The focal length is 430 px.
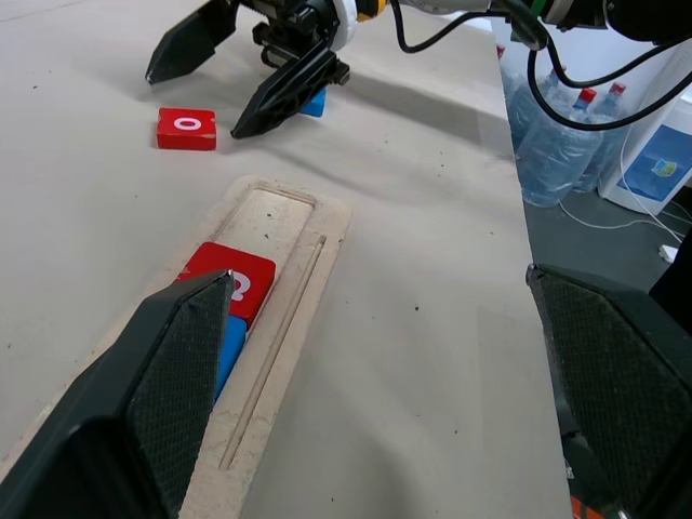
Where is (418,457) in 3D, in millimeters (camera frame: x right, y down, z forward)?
(22, 63, 133)

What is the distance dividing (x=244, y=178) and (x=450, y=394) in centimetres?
13.9

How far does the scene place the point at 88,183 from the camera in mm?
193

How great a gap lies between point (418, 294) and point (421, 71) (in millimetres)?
310

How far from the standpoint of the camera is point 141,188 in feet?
0.65

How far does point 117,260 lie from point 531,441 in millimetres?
168

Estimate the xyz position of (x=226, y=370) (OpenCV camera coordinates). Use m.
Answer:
(-0.038, 0.035, 0.132)

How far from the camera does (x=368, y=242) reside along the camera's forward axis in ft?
0.67

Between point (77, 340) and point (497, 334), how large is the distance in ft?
0.52

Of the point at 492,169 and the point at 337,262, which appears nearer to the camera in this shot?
the point at 337,262

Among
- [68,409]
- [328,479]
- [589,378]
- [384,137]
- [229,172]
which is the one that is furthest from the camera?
[384,137]

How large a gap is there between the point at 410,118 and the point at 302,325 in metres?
0.23

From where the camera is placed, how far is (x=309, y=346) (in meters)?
0.15

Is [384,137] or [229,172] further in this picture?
[384,137]

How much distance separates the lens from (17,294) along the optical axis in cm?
14.4

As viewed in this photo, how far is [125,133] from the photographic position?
0.23 m

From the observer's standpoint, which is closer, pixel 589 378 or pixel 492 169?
pixel 589 378

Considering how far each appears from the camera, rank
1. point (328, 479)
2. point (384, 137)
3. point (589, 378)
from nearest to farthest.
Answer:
point (589, 378), point (328, 479), point (384, 137)

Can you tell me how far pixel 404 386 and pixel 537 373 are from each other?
6.0 cm

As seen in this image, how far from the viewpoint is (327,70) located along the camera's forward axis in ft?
0.84

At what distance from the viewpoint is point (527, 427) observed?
151 mm

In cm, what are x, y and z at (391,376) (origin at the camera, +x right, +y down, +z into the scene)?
(1.6, 4.3, 15.3)

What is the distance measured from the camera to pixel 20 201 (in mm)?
175
